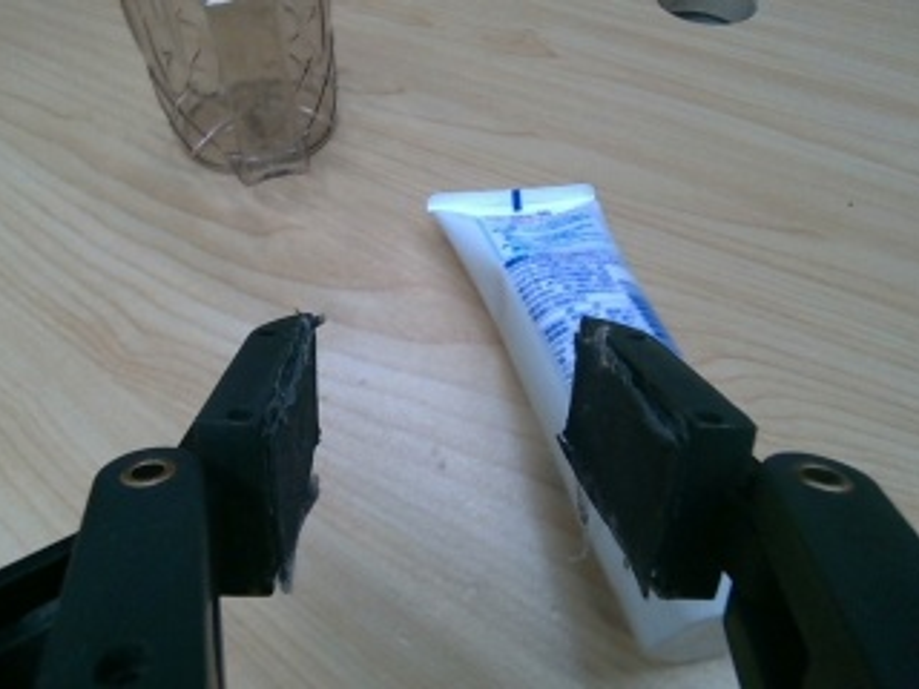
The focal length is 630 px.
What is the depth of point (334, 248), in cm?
22.6
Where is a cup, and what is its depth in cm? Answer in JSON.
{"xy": [236, 53], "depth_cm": 20.6}
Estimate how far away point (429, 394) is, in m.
0.189
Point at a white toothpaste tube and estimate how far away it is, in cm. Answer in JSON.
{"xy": [538, 251], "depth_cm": 18.3}
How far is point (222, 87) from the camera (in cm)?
21.4
